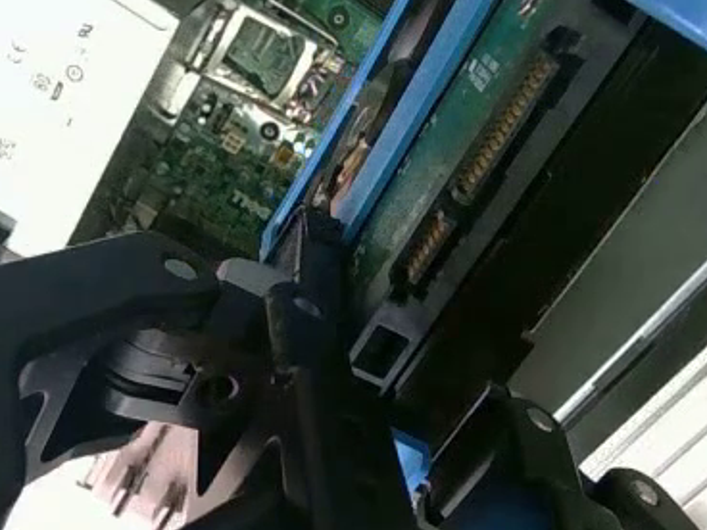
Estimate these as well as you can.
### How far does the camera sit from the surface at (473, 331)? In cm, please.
Roughly 13 cm.

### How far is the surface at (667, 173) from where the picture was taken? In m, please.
Roughly 0.43 m.

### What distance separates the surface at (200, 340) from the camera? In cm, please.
Roughly 11 cm.

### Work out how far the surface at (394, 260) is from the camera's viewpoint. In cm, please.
Roughly 13 cm.

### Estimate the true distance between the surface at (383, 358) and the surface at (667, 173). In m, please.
Roughly 0.35 m.

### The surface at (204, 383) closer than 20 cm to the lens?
Yes.

